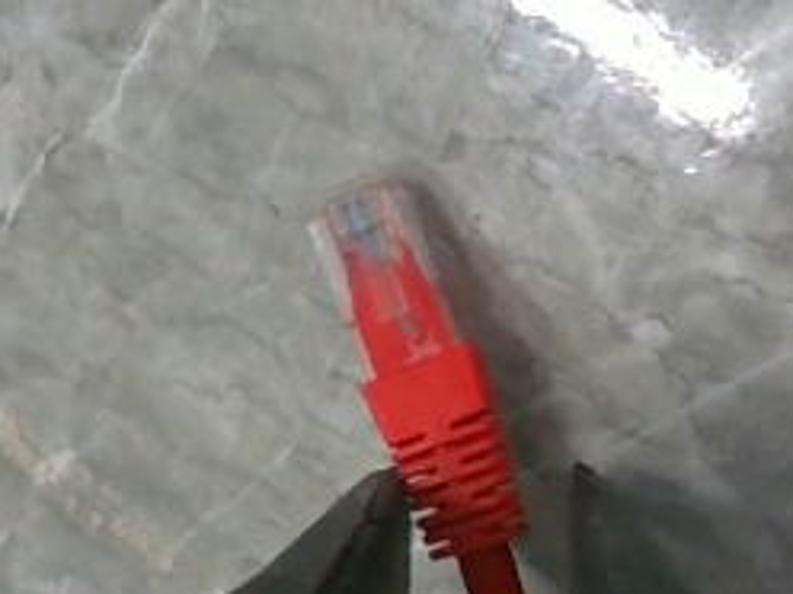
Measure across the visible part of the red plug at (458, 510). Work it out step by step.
Physical size ≈ 1.2 cm
Opposite edges: (420, 523), (517, 491)
Size in the image = √((517 - 420)² + (523 - 491)²) = 102 px
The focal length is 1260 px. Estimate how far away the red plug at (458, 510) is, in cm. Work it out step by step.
Depth = focal length × physical size / size in the image = 1260 × 1.2 / 102 = 14.8 cm
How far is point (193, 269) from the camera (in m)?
0.165
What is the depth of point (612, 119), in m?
0.135
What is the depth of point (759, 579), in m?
0.147
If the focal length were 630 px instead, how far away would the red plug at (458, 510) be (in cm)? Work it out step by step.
Depth = focal length × physical size / size in the image = 630 × 1.2 / 102 = 7.4 cm
